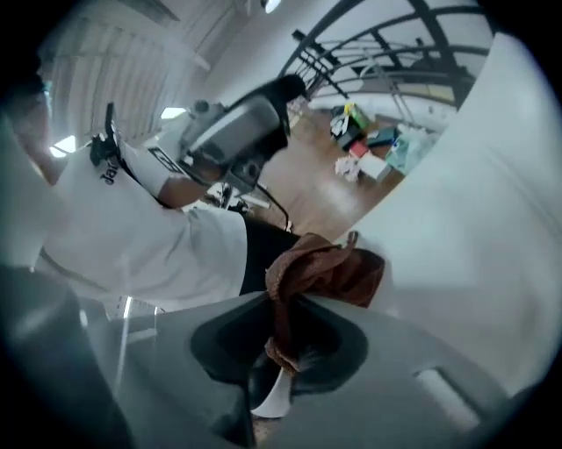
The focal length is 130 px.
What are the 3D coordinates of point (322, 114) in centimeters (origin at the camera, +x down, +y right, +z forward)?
(-197.4, 72.2, 190.0)

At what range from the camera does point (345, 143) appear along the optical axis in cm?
114.9

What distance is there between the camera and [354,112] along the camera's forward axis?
1.009 meters

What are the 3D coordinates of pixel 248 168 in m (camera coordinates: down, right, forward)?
(-0.077, -0.047, 0.170)

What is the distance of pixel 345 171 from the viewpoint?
37.43 inches

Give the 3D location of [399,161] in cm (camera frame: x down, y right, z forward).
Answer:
(-42.7, 78.6, 66.8)

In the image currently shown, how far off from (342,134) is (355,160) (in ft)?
1.650

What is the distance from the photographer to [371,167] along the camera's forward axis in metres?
0.840

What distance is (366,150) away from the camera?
92.1 centimetres

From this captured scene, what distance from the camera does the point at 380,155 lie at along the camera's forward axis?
83.8cm

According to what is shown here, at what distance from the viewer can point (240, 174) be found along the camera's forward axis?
0.170 metres

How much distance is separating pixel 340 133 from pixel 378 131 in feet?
1.577

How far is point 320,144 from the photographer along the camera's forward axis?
1.715 meters

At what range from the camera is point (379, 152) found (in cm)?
85.0
